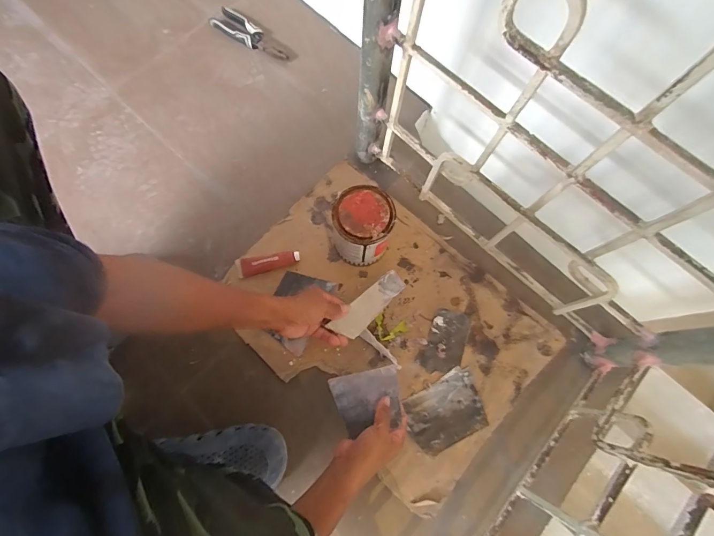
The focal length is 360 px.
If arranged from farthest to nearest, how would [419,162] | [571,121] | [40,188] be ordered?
[419,162] → [571,121] → [40,188]

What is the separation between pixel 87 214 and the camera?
28.69 inches

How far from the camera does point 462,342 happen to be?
655 mm

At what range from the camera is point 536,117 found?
24.49 inches

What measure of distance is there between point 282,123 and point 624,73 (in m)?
0.601

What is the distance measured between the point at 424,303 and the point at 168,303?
0.436 metres

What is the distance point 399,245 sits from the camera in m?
0.706

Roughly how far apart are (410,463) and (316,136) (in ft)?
2.152

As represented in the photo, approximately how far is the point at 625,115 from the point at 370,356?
0.496 metres

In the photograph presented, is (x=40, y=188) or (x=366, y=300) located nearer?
(x=40, y=188)

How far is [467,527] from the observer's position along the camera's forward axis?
0.580 metres

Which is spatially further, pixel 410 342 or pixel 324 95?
pixel 324 95

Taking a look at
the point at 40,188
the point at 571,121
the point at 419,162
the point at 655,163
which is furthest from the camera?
the point at 419,162

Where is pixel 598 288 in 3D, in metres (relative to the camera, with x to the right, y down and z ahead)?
(0.361, 0.031, 0.537)

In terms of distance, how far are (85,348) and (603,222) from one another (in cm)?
79.5

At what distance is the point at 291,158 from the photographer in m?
0.745

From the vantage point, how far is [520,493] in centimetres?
56.0

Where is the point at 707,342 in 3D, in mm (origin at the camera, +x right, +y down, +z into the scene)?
(430, 91, 440)

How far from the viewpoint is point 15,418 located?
0.625ft

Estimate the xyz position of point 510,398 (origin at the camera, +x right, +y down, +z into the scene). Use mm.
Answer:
(270, 229, 629)

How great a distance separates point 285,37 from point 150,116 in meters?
0.362

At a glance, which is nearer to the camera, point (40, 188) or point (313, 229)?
point (40, 188)

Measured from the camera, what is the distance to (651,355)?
52.0 cm
